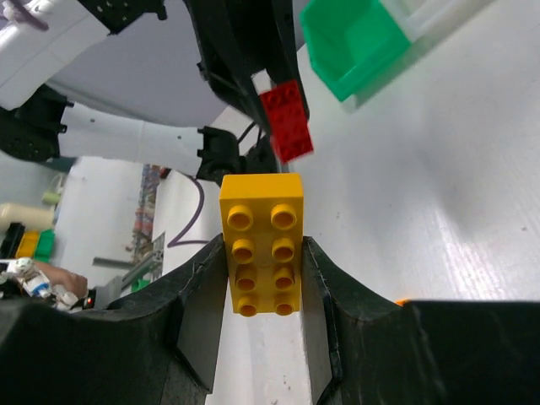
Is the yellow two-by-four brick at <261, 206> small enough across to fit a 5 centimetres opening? Yes
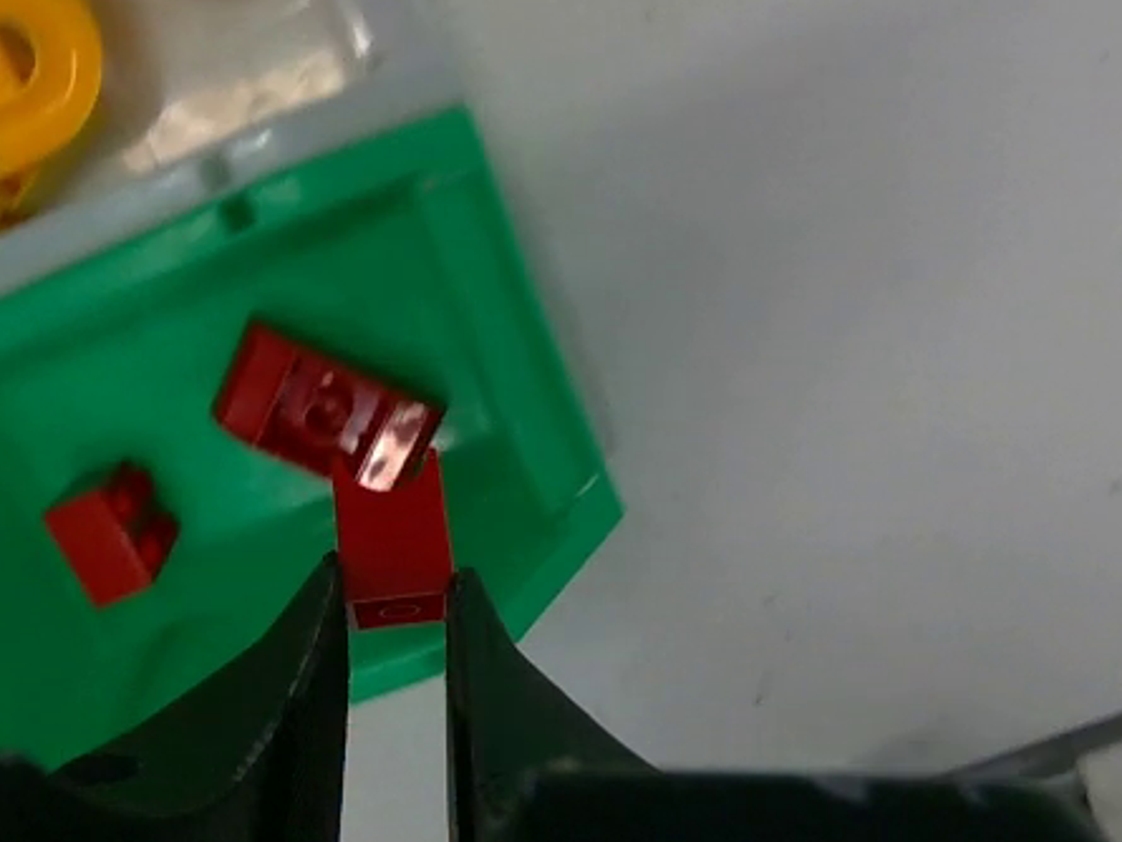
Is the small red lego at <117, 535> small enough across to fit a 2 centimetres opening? No
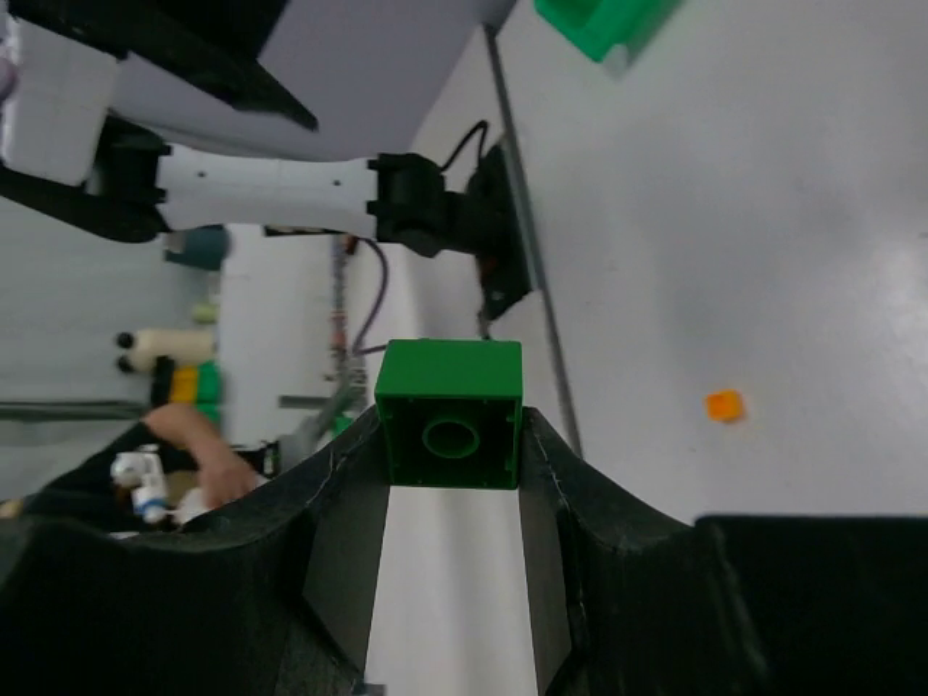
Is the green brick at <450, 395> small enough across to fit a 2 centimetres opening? No
